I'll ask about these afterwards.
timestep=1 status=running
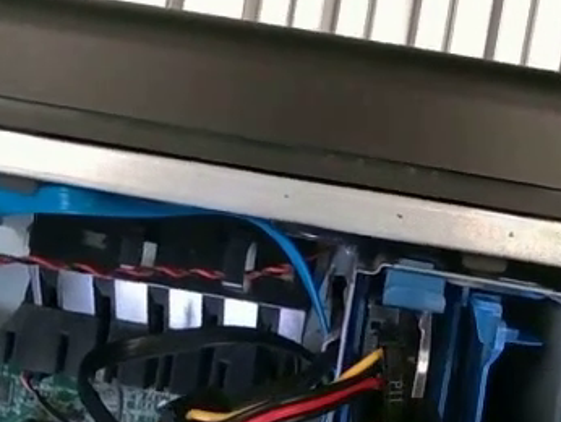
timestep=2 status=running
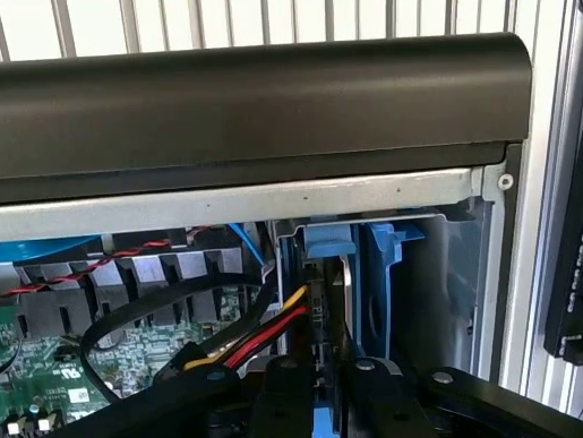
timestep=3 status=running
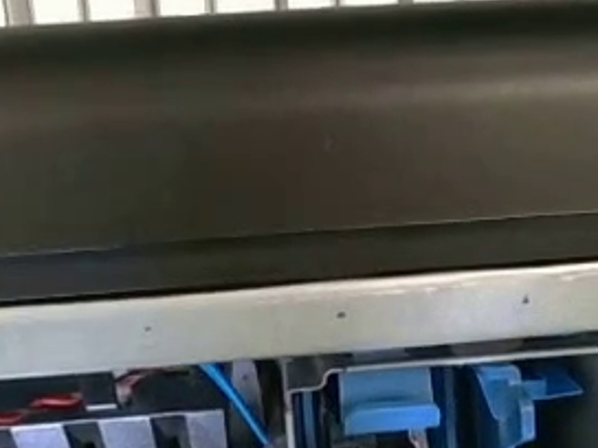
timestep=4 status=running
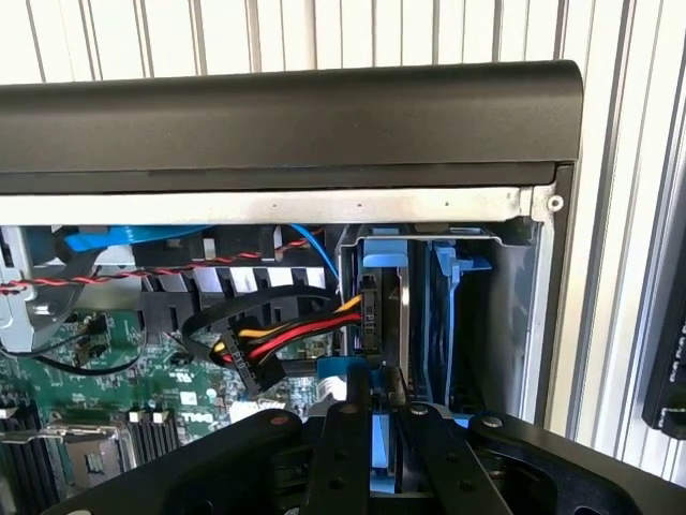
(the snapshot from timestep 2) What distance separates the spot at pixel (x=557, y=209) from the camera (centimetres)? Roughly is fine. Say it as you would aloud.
thirty-four centimetres
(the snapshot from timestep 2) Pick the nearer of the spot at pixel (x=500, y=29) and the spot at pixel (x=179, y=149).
the spot at pixel (x=179, y=149)
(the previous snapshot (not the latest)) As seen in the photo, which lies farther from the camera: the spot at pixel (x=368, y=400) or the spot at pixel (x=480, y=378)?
the spot at pixel (x=480, y=378)
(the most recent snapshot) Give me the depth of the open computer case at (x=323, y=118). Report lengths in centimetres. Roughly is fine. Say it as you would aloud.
thirteen centimetres
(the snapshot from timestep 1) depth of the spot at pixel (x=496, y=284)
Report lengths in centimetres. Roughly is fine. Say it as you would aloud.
seventeen centimetres
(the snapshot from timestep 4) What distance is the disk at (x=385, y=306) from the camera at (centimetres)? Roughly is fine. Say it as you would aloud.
seventeen centimetres
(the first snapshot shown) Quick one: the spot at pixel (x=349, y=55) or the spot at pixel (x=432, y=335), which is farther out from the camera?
the spot at pixel (x=432, y=335)
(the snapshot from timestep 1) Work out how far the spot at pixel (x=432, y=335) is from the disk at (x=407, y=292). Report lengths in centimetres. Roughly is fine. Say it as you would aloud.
three centimetres
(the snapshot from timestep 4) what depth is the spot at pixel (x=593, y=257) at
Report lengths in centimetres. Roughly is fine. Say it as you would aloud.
thirty-one centimetres
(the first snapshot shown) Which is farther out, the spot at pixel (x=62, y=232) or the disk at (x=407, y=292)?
the spot at pixel (x=62, y=232)
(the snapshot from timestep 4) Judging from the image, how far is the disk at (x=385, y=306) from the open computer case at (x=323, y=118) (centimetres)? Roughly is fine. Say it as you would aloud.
eight centimetres
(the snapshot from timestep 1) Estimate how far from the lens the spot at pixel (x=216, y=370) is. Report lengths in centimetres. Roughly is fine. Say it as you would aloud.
twenty-four centimetres
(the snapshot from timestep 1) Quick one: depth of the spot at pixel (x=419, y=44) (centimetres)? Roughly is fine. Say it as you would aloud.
thirty-three centimetres
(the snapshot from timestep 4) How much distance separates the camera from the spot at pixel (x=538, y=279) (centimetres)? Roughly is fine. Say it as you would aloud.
fourteen centimetres
